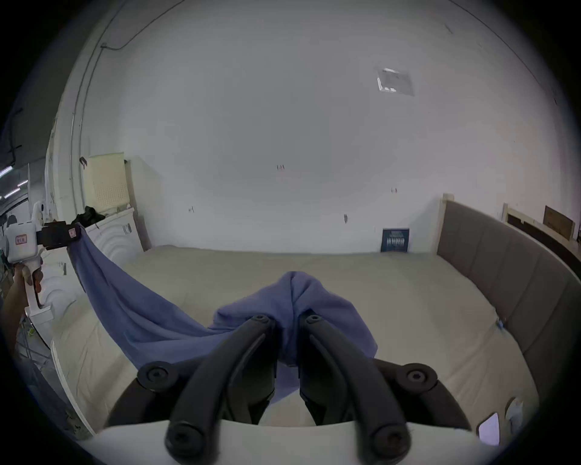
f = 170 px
Compute the depth of point (208, 120) in camera coordinates. Measure in mm. Roughly is fine. Number only. 808
What's the range from the camera to point (382, 138) in mm? Roughly is fine. Number only. 718
Figure out the depth difference between point (413, 229) and the closer point (382, 312)
Measure in mm. Roughly is fine. Number only. 373
distance from camera to point (146, 256) in mm? Roughly is fine. Number only. 944
camera to point (379, 136) distance pls
Measure in mm. Roughly is fine. Number only. 718
